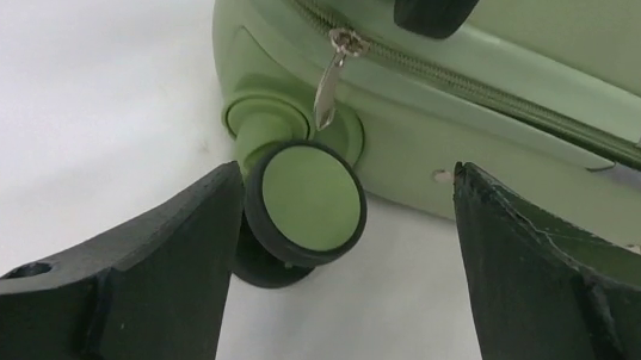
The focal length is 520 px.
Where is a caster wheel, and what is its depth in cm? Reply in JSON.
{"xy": [307, 212], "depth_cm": 21.6}
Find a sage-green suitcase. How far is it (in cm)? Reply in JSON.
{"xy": [640, 82], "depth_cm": 19.4}
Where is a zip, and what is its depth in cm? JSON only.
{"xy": [324, 19], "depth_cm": 18.5}
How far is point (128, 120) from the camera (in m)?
0.263
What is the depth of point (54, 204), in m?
0.222
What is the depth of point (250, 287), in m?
0.233
